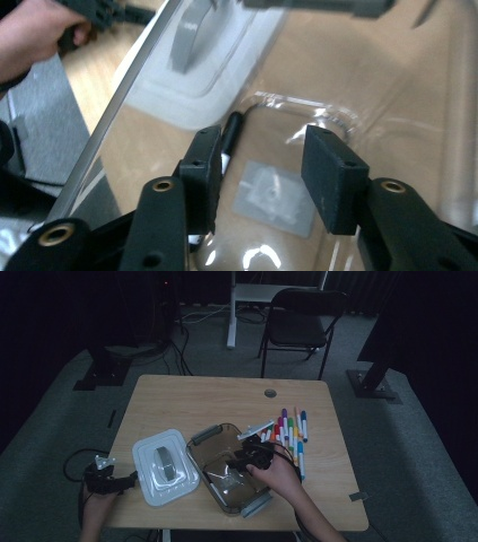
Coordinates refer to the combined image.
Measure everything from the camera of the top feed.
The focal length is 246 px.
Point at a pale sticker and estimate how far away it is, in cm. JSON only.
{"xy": [274, 204], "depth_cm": 21.9}
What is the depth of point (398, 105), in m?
0.23
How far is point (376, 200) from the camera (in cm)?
6.4
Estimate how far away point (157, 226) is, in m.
0.06
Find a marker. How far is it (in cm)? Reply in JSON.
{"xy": [229, 135], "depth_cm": 24.1}
